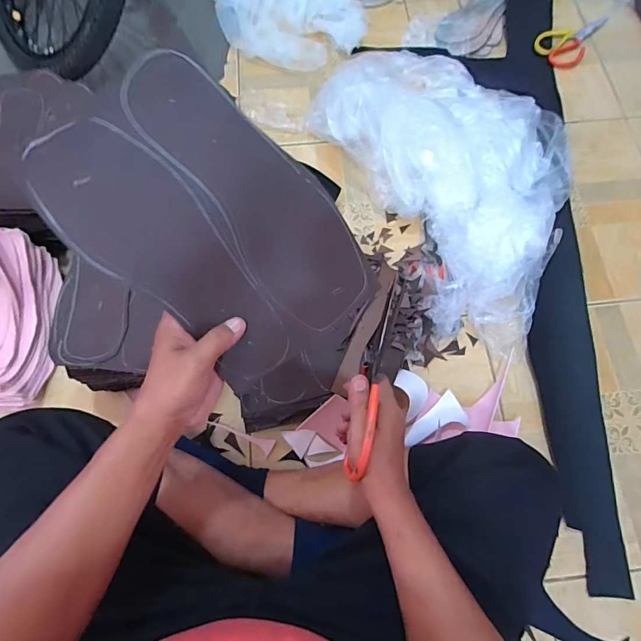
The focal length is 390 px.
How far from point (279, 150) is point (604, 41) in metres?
0.995

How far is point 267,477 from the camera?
1.756 feet

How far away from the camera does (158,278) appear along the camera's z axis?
1.096 feet

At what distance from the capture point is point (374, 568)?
43.7 centimetres

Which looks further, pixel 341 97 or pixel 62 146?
pixel 341 97

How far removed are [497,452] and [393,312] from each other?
27.4 cm

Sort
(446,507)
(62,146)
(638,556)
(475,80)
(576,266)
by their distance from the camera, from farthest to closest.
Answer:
(475,80)
(576,266)
(638,556)
(446,507)
(62,146)

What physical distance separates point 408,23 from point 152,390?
3.209 feet

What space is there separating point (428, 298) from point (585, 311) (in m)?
0.268

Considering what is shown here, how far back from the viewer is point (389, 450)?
1.284 feet

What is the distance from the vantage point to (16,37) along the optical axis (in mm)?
824

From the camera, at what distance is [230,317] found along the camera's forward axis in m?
0.362

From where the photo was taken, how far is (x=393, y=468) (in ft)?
1.276

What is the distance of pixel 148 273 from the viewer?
331 millimetres

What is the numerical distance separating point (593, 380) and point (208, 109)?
0.648 metres

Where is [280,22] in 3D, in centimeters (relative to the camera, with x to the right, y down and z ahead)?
(-8.9, -66.8, 88.6)

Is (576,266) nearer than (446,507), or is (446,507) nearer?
(446,507)

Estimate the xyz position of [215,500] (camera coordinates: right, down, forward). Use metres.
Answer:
(-0.125, 0.215, 0.465)

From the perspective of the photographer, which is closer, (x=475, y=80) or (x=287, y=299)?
(x=287, y=299)

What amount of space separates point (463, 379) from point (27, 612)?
574 millimetres

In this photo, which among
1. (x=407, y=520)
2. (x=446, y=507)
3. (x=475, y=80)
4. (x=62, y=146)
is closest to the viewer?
(x=62, y=146)

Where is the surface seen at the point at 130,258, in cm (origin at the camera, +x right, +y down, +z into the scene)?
(-15.8, -5.2, 32.8)

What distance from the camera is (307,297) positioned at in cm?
38.0
